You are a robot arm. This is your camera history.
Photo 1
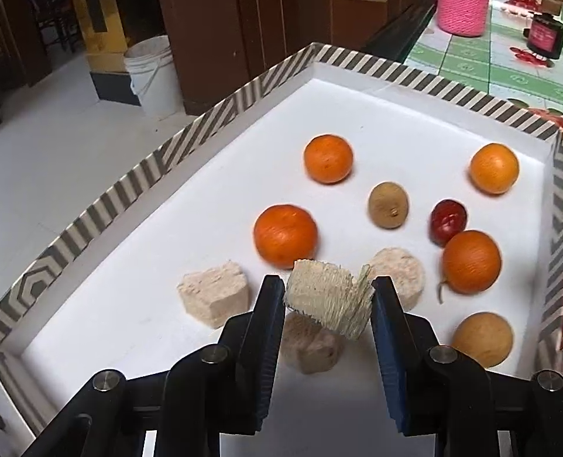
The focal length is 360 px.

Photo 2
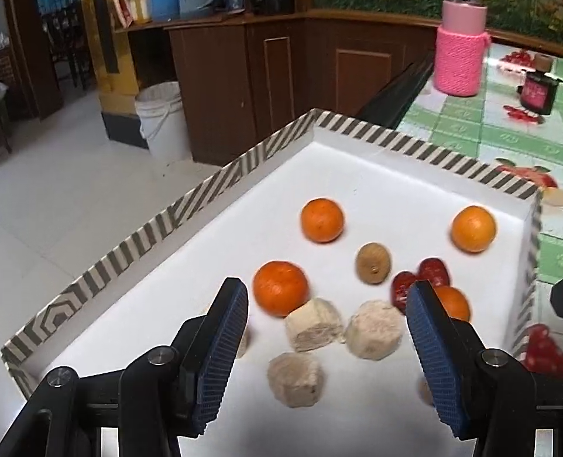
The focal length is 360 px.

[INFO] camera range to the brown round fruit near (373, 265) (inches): 8.4
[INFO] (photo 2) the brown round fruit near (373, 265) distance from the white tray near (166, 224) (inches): 5.3
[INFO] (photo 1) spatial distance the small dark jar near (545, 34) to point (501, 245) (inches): 16.2
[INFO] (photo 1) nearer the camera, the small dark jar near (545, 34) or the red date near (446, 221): red date
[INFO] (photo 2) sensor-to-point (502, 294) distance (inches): 8.1
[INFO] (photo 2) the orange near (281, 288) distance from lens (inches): 7.7
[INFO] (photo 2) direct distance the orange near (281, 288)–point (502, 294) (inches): 5.8
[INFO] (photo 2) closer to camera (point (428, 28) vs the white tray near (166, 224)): white tray near (166, 224)
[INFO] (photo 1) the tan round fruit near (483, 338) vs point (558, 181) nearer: tan round fruit near (483, 338)
